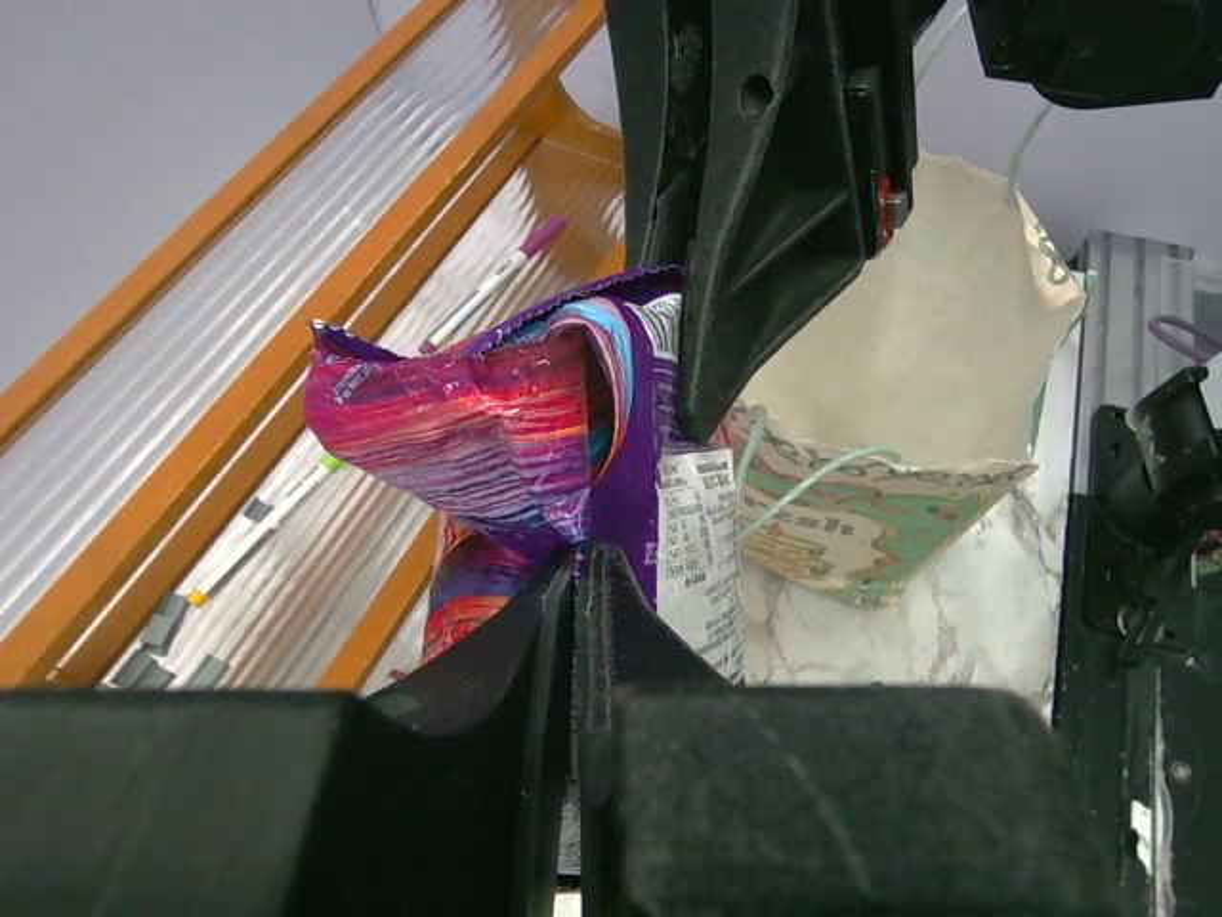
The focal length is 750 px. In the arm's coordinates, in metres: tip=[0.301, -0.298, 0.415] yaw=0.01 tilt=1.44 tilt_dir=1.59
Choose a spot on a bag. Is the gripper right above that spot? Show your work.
Bag: pixel (948, 402)
Going straight down, the gripper lands at: (581, 561)
Error right in the picture ≈ 0.224 m
Error up in the picture ≈ 0.248 m
Picture right, in the arm's axes = (cos(yaw), sin(yaw)) = (cos(0.01), sin(0.01)) = (1.000, 0.010)
Picture up, in the arm's axes = (-sin(yaw), cos(yaw)) = (-0.010, 1.000)
Move = error right × picture right + error up × picture up = 0.224 × (1.000, 0.010) + 0.248 × (-0.010, 1.000) = (0.222, 0.250) m
New position = tip + move = (0.301, -0.298) + (0.222, 0.250) = (0.523, -0.048) m
Length of the move = √(0.222² + 0.250²) = 0.334 m
Lined up (within 0.02 m)? 0.334 ≥ 0.02, so no
